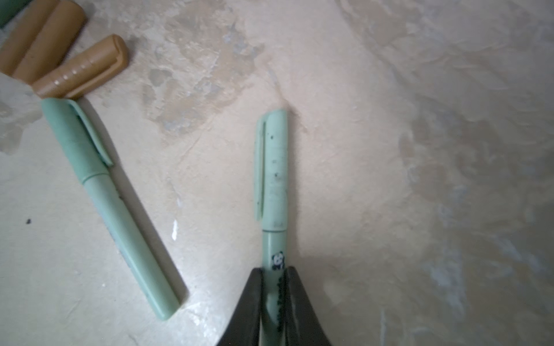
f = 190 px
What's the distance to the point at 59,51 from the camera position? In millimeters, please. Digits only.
128
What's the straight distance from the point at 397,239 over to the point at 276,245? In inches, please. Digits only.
2.4
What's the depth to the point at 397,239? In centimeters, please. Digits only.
9.7
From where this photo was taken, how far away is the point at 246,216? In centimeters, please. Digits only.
10.5
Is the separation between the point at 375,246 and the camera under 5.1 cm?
Nope
